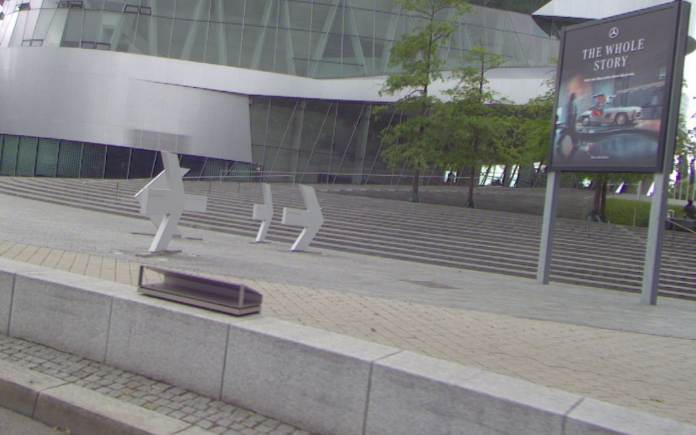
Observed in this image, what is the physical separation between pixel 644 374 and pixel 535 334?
153cm

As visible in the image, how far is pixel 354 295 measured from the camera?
9.37m

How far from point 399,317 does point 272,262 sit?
5.22 metres

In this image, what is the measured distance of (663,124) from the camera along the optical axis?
15174mm

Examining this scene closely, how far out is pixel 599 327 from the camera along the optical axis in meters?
9.65

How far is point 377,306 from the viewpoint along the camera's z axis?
348 inches

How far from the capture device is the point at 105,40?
5224cm

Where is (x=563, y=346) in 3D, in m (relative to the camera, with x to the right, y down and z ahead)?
(2.45, 1.43, 8.05)

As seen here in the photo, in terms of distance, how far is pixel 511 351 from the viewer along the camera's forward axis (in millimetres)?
7328

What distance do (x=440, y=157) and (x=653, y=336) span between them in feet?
113

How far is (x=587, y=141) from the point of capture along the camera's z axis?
55.2 ft

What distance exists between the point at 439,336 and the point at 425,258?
45.7 ft

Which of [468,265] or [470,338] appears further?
[468,265]

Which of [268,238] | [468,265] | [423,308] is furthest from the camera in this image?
[268,238]

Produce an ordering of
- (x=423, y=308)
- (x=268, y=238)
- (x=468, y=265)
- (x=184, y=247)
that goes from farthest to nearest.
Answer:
(x=268, y=238)
(x=468, y=265)
(x=184, y=247)
(x=423, y=308)

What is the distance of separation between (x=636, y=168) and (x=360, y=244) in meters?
9.16

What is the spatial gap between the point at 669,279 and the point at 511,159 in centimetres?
1877

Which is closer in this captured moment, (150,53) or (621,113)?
(621,113)

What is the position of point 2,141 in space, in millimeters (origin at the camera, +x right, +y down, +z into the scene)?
(-31168, -6582, 53896)

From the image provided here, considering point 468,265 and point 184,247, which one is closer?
point 184,247

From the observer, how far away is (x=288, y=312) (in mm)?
7566

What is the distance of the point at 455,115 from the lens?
42257 millimetres

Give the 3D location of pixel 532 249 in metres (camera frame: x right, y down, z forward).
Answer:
(6.36, 1.06, 24.20)
